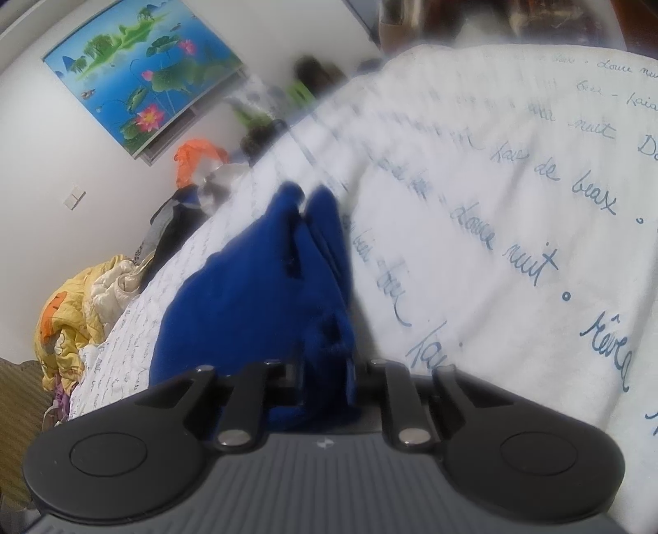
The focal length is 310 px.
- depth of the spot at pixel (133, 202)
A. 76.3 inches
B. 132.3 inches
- A
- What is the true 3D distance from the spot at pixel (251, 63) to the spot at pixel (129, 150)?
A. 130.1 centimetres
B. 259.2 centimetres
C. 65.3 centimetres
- A
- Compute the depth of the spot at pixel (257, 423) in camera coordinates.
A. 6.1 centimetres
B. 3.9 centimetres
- A
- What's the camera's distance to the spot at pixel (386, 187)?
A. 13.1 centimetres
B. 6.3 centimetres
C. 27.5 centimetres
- C
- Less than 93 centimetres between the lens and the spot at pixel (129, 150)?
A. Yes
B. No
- B
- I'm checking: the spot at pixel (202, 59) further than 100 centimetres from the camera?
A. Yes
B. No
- A
